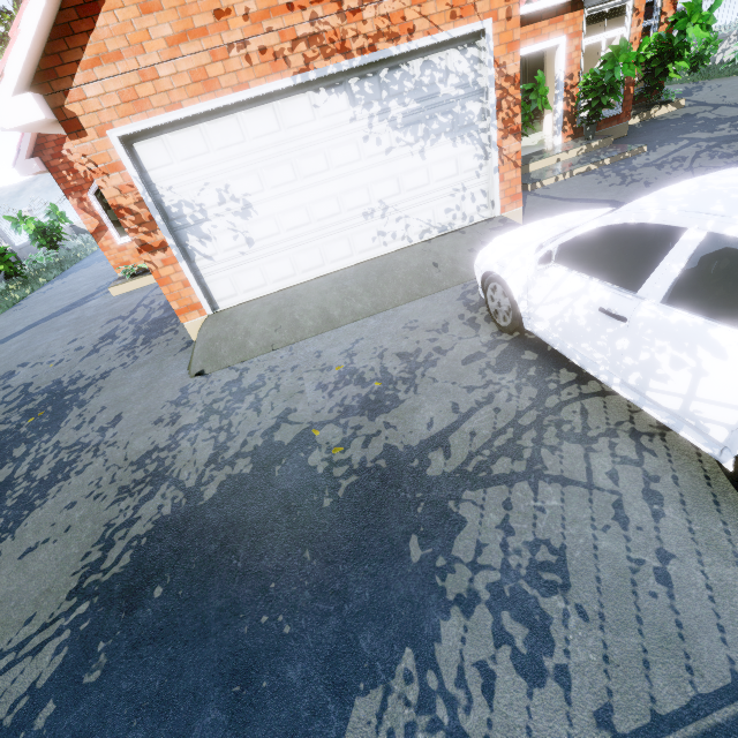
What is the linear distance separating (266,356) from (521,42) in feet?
31.2

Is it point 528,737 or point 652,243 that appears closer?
point 528,737

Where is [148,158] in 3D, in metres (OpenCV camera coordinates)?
(-2.88, -2.75, 4.82)

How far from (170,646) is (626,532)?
2848mm

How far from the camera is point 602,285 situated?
8.46 ft

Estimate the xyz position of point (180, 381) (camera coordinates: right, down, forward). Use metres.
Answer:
(-2.59, 0.17, 5.07)

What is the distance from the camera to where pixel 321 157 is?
5.32 m

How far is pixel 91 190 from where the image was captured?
31.1 feet

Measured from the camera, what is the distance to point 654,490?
91.2 inches

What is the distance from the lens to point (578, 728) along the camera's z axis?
1591 mm

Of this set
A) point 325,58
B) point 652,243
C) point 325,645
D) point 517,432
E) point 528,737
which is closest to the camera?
point 528,737

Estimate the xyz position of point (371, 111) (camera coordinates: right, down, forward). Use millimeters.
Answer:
(41, -3631, 5199)

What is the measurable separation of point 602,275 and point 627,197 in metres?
4.09

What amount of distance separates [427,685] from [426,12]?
679cm

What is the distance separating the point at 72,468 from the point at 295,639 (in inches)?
136

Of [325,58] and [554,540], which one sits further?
[325,58]

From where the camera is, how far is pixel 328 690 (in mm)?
1912

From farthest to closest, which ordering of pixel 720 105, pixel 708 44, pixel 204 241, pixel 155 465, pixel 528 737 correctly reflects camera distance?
pixel 708 44
pixel 720 105
pixel 204 241
pixel 155 465
pixel 528 737

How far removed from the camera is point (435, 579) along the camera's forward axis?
2.21 m

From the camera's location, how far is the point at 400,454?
3057 mm

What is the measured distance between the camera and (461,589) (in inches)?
84.0

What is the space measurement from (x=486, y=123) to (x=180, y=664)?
7.14 metres

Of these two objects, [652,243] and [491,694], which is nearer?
[491,694]
